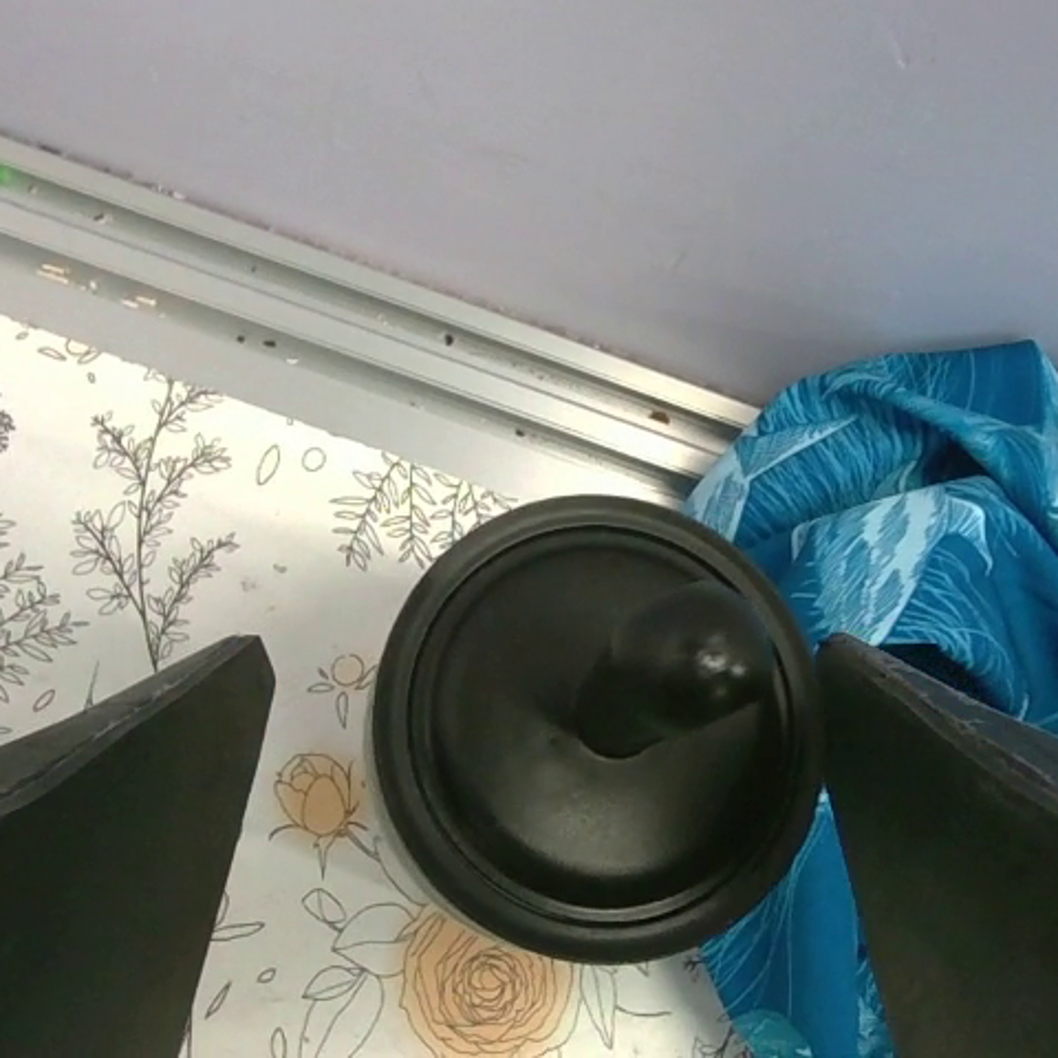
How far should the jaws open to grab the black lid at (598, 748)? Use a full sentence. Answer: The width across the black lid at (598, 748) works out to 6.0 cm.
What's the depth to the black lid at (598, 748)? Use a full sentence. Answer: The camera sees the black lid at (598, 748) at a depth of 11.9 cm.
